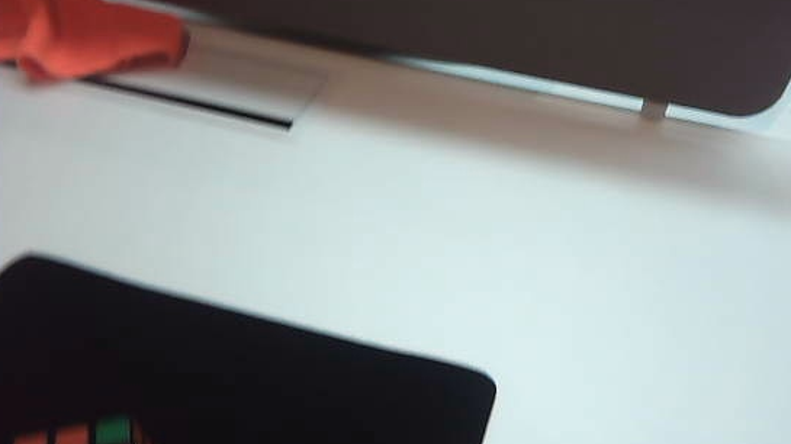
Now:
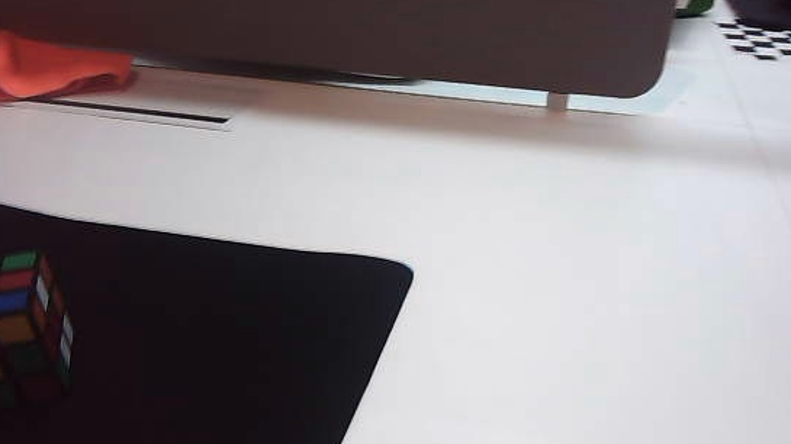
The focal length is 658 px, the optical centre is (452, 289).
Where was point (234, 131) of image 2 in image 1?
[299, 140]
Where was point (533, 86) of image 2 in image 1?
[629, 95]
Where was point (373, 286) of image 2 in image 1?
[455, 409]
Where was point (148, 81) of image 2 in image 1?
[202, 51]
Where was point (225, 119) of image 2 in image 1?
[289, 122]
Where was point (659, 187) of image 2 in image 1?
[760, 260]
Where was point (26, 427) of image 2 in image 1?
out of view
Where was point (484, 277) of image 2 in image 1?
[569, 398]
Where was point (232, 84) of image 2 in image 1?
[293, 59]
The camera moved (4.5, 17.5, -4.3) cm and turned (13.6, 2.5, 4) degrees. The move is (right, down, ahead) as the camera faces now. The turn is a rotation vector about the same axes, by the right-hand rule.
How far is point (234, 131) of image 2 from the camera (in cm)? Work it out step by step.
In image 1: (299, 140)
Lens distortion: small
Without the rotation = (299, 140) rotated by (-13.6, -2.5, -4) degrees = (268, 310)
Disparity in y = 310 - 131 = 179 px
Pixels from centre = 310 - 289 = 21 px
Depth = (focal length · move down - pixels from centre · move ahead) / disparity = (658 · 17.5 - 21 · (-4.3)) / 179 = (11515 - (-90.3)) / 179 = 11605.3 / 179 = 64.8 cm
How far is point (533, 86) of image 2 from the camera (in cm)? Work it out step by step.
In image 1: (629, 95)
Lens distortion: small
Without the rotation = (629, 95) rotated by (-13.6, -2.5, -4) degrees = (584, 247)
Disparity in y = 247 - 86 = 161 px
Pixels from centre = 247 - 289 = -42 px
Depth = (focal length · move down - pixels from centre · move ahead) / disparity = (658 · 17.5 - (-42) · (-4.3)) / 161 = (11515 - 180.6) / 161 = 11334.4 / 161 = 70.4 cm
